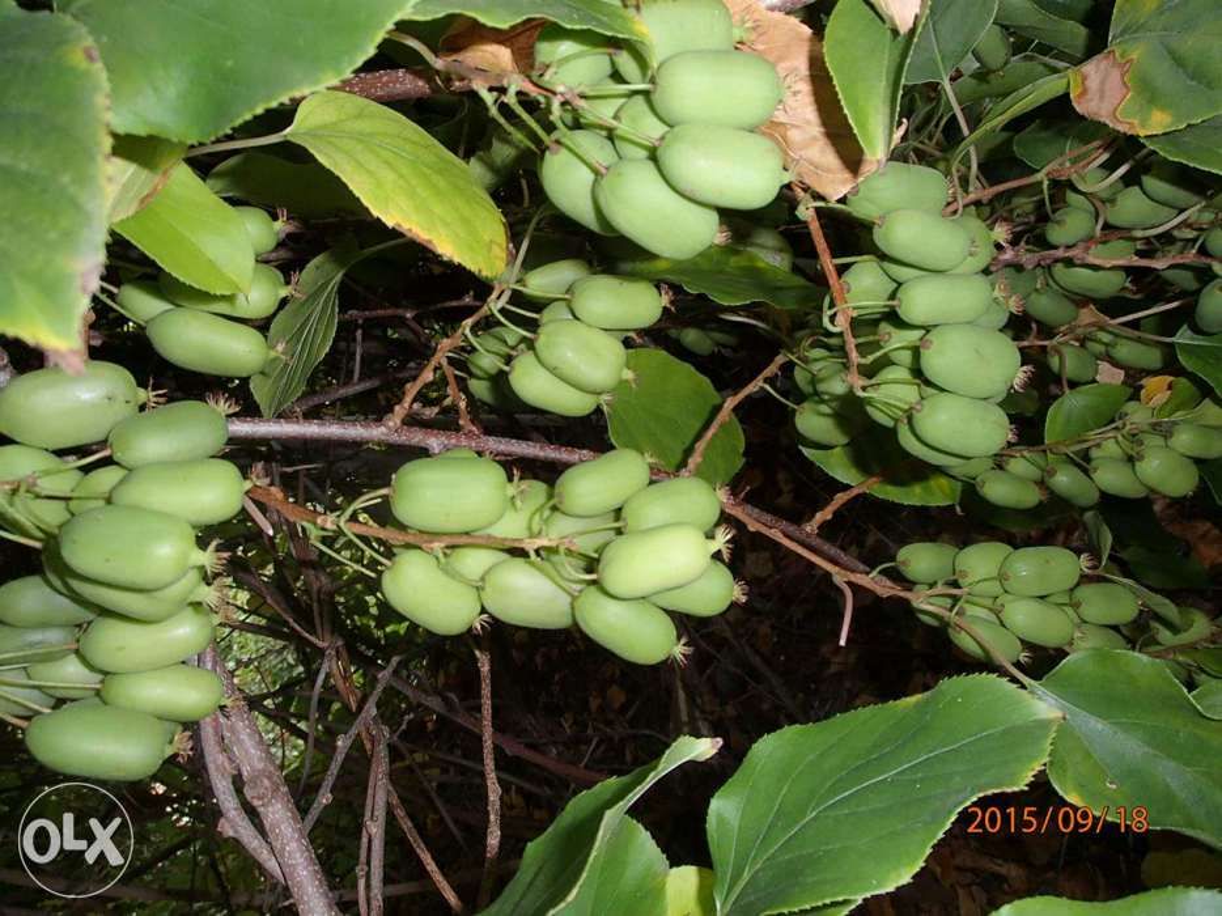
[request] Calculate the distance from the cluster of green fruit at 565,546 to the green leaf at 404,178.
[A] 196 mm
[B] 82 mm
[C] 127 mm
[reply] B
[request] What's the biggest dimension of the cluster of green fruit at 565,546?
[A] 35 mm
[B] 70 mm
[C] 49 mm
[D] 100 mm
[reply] B
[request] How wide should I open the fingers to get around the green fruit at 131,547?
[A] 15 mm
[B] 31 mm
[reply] A
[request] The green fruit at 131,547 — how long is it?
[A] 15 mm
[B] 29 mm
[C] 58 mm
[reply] B
